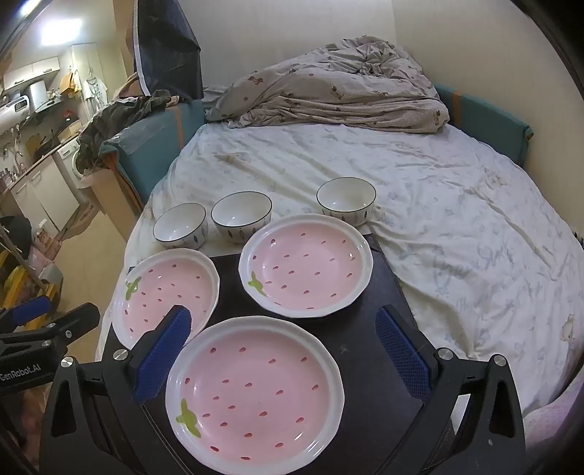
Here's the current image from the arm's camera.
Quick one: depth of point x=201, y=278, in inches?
13.2 in
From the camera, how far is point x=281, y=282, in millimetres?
326 mm
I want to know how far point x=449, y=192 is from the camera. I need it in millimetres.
424 mm
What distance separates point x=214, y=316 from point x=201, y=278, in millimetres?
69 mm
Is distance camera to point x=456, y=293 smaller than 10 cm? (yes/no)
No
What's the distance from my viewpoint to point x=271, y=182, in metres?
0.531 m
